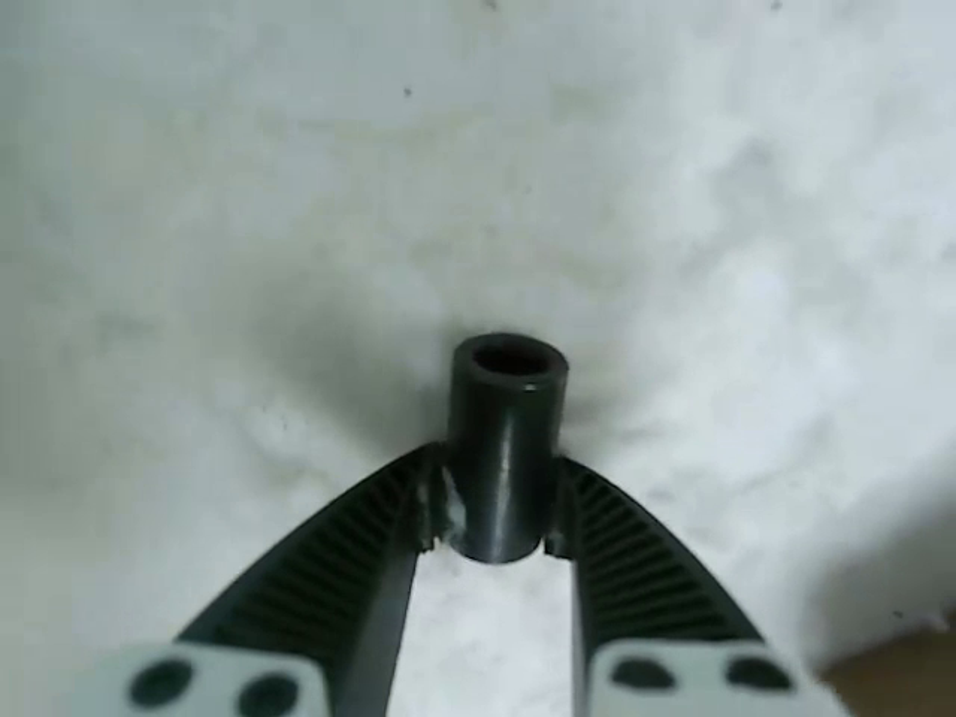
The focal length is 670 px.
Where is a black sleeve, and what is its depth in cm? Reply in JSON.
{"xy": [507, 417], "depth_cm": 9.7}
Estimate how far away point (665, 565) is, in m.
0.09
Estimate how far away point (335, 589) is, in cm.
9.1
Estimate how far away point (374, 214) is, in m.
0.10
